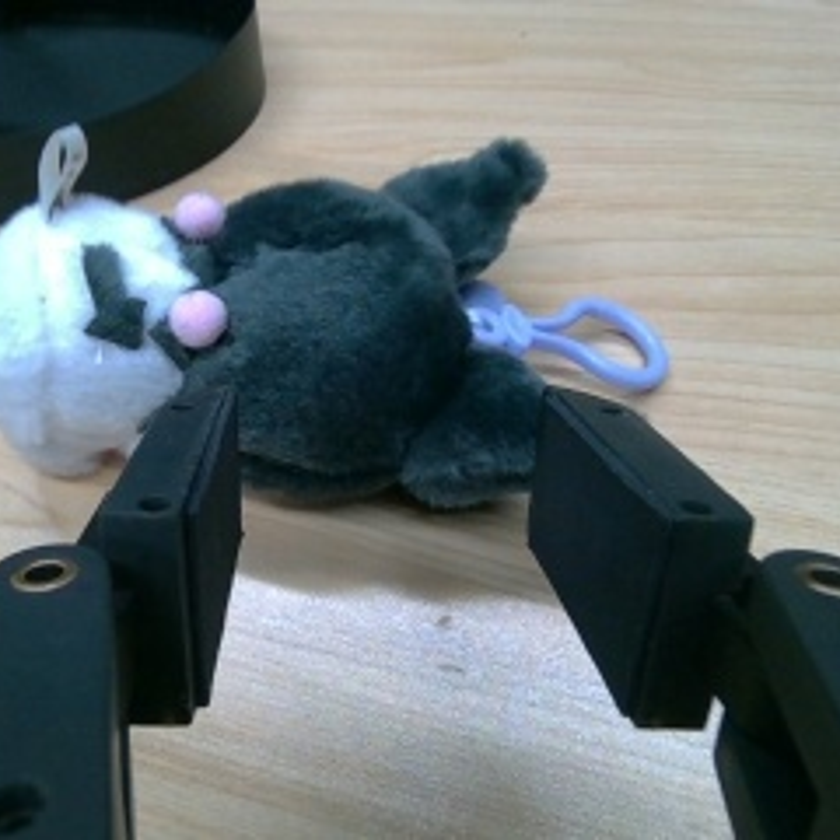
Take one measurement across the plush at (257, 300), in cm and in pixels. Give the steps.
Real size ≈ 6.1 cm
Edge pixels: (255, 488), (259, 191)
Apparent size = √((259 − 255)² + (488 − 191)²) = 297 px
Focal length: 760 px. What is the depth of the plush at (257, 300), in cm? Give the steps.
Depth = focal length × real size ÷ apparent size = 760 × 6.1 ÷ 297 = 15.6 cm
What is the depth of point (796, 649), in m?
0.060
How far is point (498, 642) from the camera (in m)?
0.138
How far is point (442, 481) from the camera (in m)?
0.146
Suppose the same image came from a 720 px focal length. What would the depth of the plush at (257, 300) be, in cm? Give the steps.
Depth = focal length × real size ÷ apparent size = 720 × 6.1 ÷ 297 = 14.8 cm
